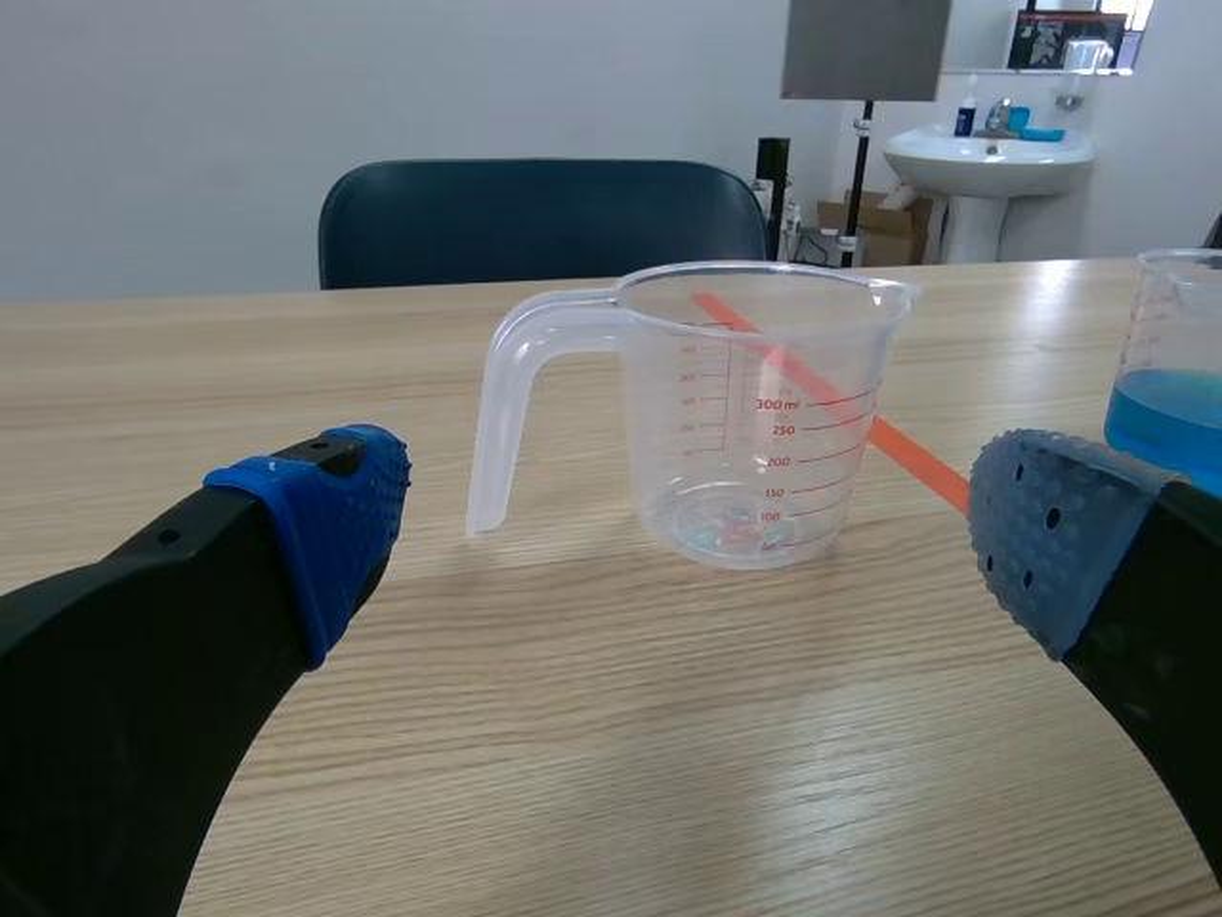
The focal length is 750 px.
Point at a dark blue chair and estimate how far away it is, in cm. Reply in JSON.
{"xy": [535, 222], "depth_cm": 73.3}
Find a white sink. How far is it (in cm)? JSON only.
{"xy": [988, 144], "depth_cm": 216.2}
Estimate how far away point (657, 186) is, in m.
0.76
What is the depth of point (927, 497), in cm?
29.9
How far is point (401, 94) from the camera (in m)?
1.50
